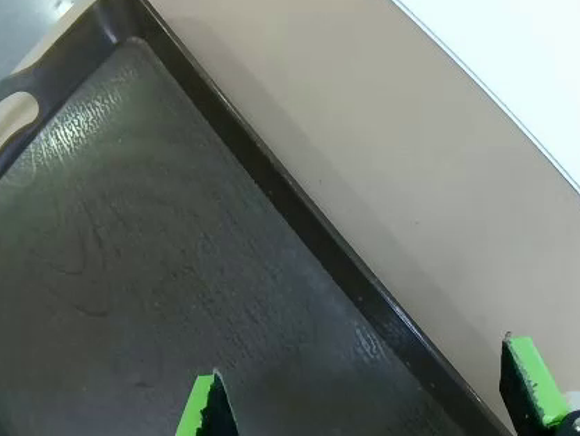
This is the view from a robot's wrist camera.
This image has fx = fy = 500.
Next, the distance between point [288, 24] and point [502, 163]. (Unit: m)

0.139

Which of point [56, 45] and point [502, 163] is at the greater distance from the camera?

point [56, 45]

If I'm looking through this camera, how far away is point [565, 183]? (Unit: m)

0.220

